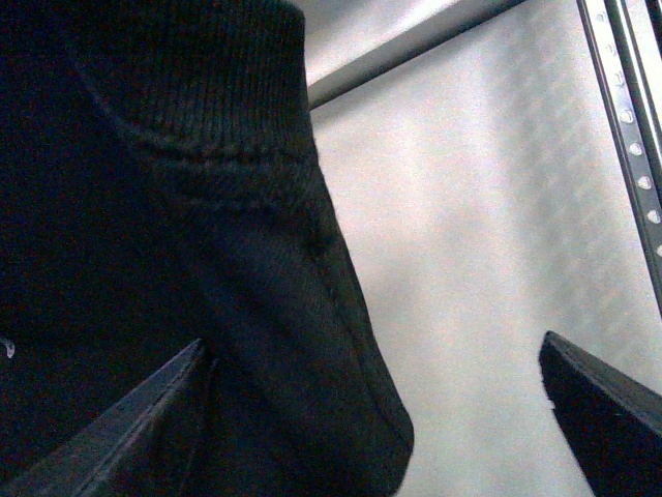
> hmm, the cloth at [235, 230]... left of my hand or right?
Left.
